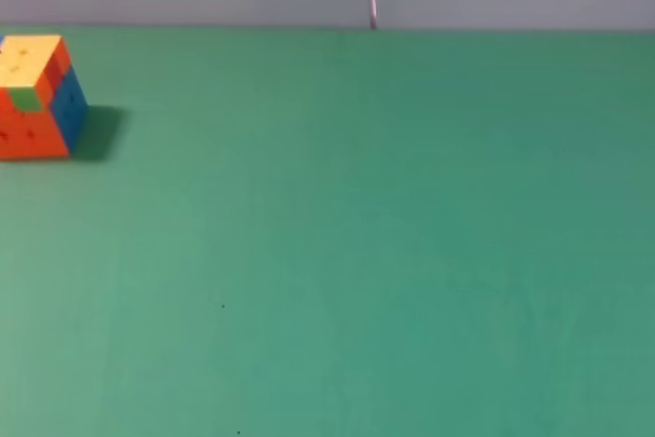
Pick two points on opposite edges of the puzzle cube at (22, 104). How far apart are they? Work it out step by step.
Physical size ≈ 7.8 cm
Edge pixels: (22, 36), (22, 158)
Apparent size = 158 - 36 = 122 px
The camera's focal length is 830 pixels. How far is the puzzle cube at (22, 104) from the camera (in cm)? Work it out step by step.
Depth = focal length * physical size / apparent size = 830 * 7.8 / 122 = 53.1 cm
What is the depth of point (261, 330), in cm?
45.4
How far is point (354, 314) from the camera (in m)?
0.461
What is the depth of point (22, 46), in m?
0.543
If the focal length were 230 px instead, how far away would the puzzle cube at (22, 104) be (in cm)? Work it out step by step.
Depth = focal length * physical size / apparent size = 230 * 7.8 / 122 = 14.7 cm
